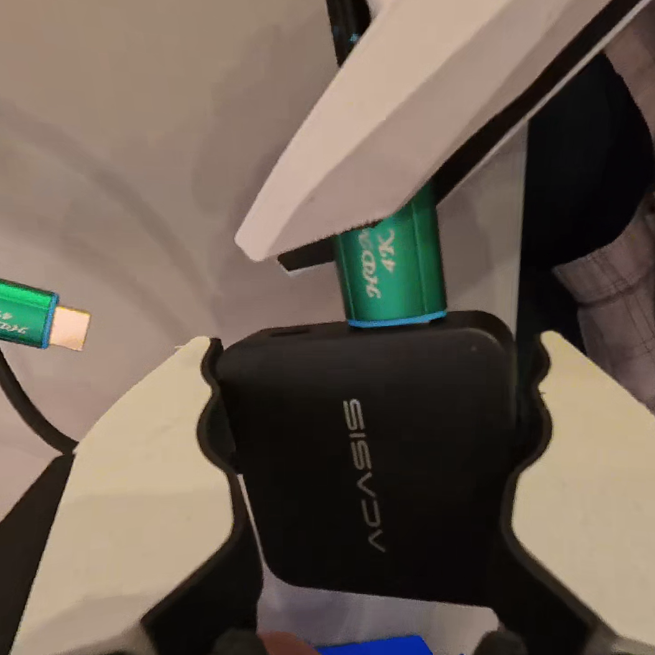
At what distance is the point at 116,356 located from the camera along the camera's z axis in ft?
0.784

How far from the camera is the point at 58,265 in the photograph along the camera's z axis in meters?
0.224

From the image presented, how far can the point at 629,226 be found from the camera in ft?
0.960

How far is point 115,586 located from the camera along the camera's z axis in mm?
65

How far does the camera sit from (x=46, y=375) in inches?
9.20

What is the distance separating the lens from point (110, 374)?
24.0 centimetres

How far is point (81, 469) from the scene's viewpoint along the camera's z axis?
0.280 ft

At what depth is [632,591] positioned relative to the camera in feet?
0.190

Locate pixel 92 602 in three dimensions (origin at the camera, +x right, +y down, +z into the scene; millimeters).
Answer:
(-30, 35, 64)

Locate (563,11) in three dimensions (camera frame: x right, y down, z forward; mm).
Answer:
(27, -36, 59)

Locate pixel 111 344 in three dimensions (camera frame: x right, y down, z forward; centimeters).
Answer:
(-9.6, 1.0, 23.7)

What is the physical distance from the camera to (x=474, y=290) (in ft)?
0.923
